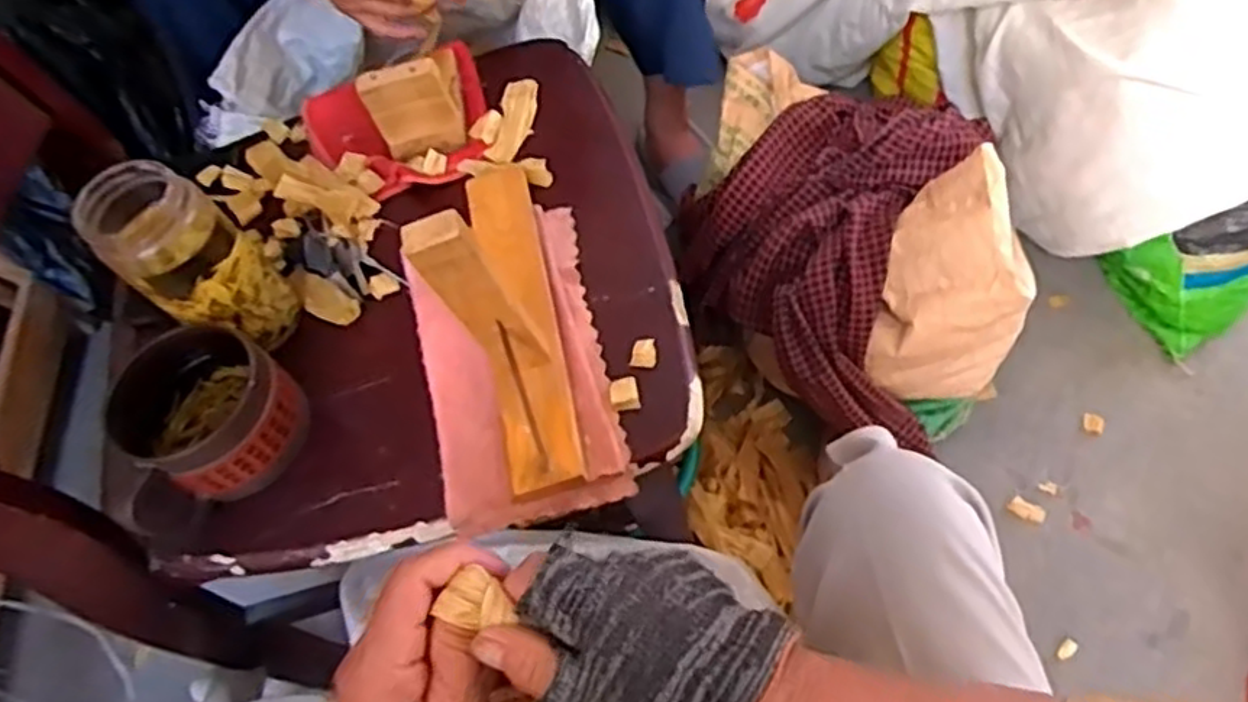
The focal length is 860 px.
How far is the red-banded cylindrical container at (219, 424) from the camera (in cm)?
57.0
